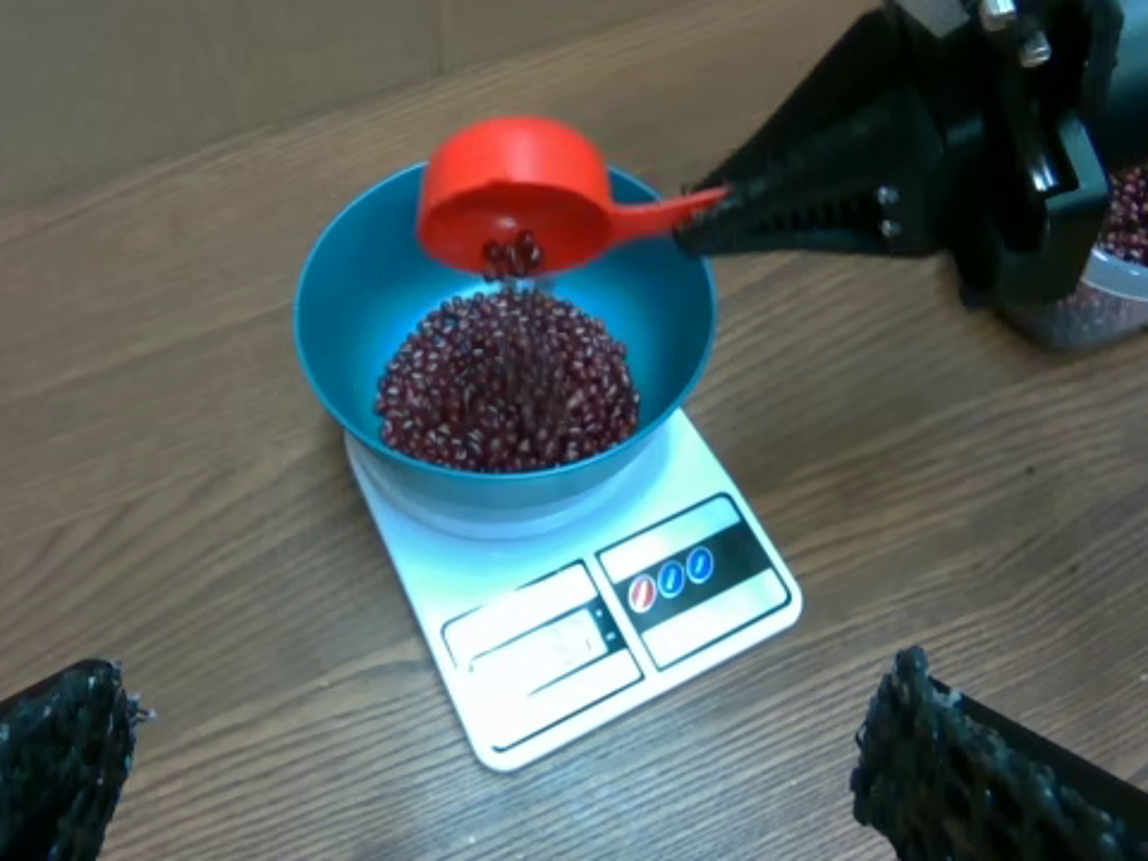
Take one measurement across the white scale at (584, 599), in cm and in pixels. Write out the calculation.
Physical size ≈ 15.0 cm
Edge pixels: (413, 612), (725, 476)
Size in the image = √((725 - 413)² + (612 - 476)²) = 340 px
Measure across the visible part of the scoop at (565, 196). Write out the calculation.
Physical size ≈ 9.0 cm
Edge pixels: (425, 191), (717, 202)
Size in the image = √((717 - 425)² + (202 - 191)²) = 292 px
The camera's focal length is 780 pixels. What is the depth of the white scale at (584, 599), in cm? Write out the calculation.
Distance = focal length · physical size / size in the image = 780 · 15.0 / 340 = 34.4 cm
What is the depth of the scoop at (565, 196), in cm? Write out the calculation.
Distance = focal length · physical size / size in the image = 780 · 9.0 / 292 = 24.0 cm
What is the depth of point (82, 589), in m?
0.36
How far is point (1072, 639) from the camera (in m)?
0.33
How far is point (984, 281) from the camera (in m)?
0.22
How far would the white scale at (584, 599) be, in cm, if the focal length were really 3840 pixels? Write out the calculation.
Distance = focal length · physical size / size in the image = 3840 · 15.0 / 340 = 169.4 cm
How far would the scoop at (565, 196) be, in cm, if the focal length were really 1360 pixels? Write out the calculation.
Distance = focal length · physical size / size in the image = 1360 · 9.0 / 292 = 41.9 cm
